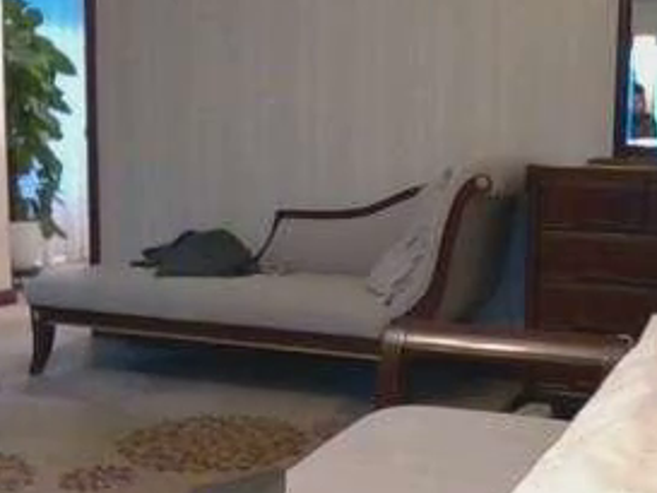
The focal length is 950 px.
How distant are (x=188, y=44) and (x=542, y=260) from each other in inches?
73.87

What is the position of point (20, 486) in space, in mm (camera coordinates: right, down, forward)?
(-795, 630, 2575)

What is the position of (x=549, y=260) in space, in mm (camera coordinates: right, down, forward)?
(745, 48, 3127)

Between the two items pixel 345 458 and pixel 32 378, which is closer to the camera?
pixel 345 458

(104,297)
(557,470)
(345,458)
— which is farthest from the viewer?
(104,297)

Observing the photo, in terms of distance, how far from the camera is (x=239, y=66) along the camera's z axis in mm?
4058

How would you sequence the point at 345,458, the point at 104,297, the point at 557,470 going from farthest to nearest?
the point at 104,297, the point at 345,458, the point at 557,470

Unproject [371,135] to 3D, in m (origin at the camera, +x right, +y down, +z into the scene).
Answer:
(0.181, -0.445, 3.842)

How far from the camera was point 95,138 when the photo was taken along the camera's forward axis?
4.367m

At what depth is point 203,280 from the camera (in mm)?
3539

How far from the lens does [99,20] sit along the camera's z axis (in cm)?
430.9

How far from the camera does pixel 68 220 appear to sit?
576.3cm

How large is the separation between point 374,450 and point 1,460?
1.637 meters

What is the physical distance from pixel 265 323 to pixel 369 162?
35.15 inches

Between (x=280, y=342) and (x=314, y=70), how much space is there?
1.216m

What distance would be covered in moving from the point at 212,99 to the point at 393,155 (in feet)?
2.764

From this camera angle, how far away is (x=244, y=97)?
4059 millimetres

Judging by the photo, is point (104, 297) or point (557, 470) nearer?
point (557, 470)

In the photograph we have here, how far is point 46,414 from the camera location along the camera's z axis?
3.221m

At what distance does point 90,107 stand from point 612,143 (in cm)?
229.5

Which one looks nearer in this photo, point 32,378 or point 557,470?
point 557,470

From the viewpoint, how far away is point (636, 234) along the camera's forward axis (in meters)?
2.990

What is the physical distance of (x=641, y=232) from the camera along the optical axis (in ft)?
9.782
